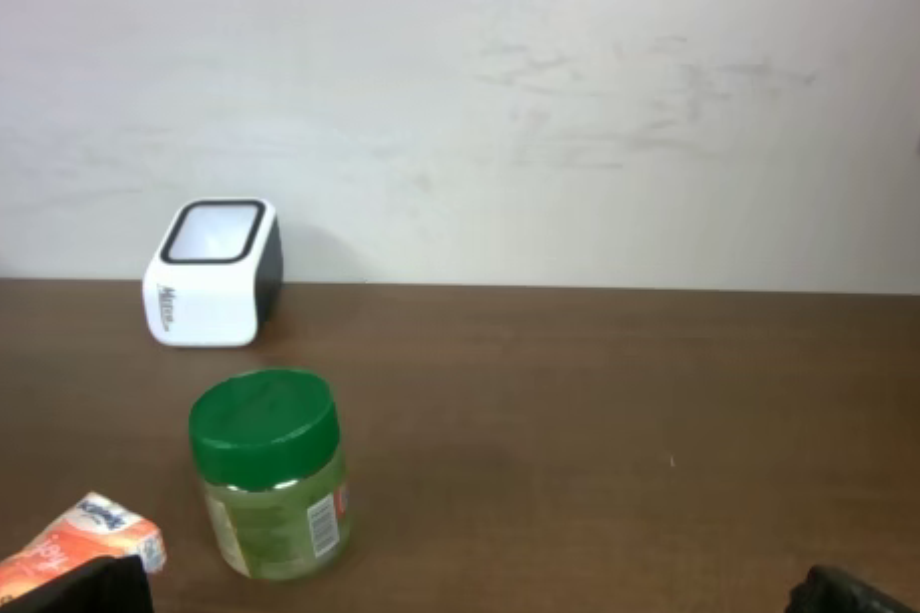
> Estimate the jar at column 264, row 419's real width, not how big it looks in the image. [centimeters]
I'd put it at 6.2 cm.
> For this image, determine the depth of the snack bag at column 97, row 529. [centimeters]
I'd estimate 30.6 cm.
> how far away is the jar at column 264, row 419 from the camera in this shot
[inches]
Depth: 11.4 in.
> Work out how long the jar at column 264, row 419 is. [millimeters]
My estimate is 100 mm.
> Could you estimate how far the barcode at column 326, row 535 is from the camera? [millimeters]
It's about 312 mm away.
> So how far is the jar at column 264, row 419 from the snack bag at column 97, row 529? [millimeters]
About 101 mm, straight-line.
